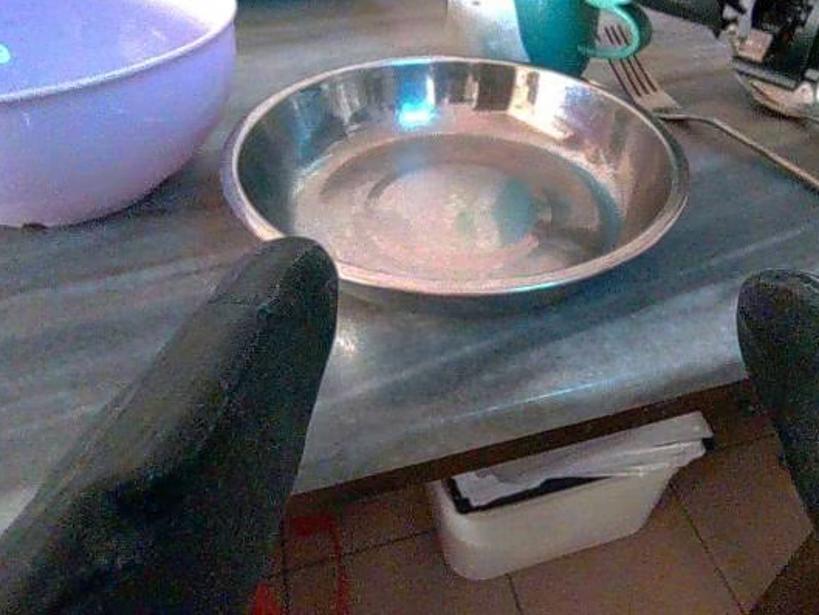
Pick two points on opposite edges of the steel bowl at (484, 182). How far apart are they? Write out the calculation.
True span ≈ 14.8 cm
Endpoints: (223, 182), (686, 182)
Apparent span = 686 − 223 = 463 px
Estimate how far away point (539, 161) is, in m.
0.26
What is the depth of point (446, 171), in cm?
24.8
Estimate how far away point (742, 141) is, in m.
0.28
